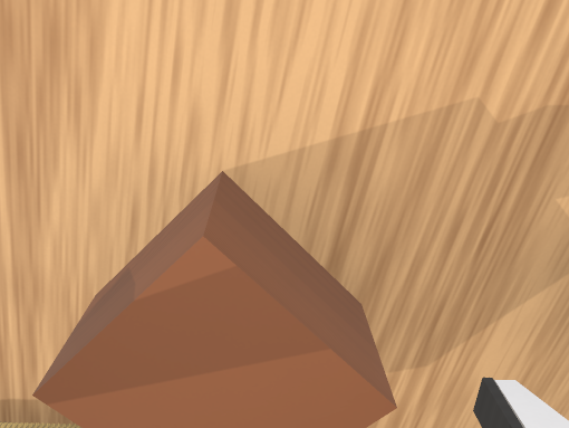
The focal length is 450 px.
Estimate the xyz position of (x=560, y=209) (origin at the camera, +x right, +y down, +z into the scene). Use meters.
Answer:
(0.067, -0.001, 0.113)

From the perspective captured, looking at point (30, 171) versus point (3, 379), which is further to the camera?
point (3, 379)

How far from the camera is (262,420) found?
88 millimetres

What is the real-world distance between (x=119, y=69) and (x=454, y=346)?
113 mm

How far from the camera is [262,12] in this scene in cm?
9.3

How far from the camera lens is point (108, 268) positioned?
0.114 m

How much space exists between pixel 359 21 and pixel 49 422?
144 millimetres

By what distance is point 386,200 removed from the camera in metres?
0.110

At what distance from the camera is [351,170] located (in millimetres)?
107

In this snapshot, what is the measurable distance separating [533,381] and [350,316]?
0.225 ft

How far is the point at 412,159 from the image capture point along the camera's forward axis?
107 millimetres

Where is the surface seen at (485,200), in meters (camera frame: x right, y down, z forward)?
(0.048, -0.003, 0.111)

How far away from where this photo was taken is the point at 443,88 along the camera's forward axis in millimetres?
101

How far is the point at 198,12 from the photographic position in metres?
0.093

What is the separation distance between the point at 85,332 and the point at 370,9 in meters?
0.088
